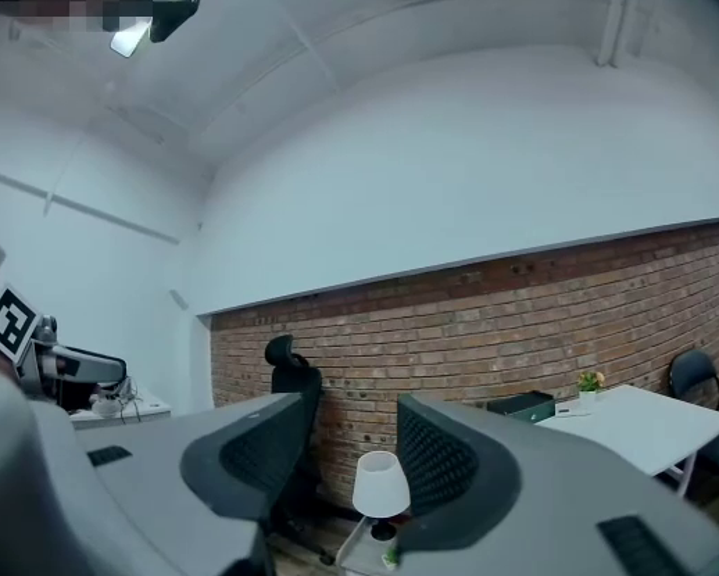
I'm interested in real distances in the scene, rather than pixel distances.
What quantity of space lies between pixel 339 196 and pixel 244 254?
2.775ft

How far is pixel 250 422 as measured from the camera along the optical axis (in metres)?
0.071

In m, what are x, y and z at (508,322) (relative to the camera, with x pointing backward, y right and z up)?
(-0.841, 0.675, -0.153)

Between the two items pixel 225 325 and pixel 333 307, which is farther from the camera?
pixel 225 325

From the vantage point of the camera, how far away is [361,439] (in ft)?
3.257

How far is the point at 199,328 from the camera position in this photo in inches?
67.33

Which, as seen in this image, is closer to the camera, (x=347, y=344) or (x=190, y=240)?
(x=347, y=344)

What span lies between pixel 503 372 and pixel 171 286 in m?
2.610

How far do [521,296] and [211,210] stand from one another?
8.867ft

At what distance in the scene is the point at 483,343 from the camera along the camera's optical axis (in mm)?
870

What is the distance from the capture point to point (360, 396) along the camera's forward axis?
1.052 metres

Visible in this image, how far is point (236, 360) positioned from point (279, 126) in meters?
2.189

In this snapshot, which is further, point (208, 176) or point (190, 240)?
point (208, 176)

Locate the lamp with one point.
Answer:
(382, 483)

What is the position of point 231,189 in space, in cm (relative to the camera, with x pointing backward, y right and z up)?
(-180.4, -127.6, 99.9)

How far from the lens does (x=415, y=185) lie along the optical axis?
0.996 meters

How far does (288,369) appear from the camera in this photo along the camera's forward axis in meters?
1.187

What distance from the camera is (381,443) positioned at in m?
0.948
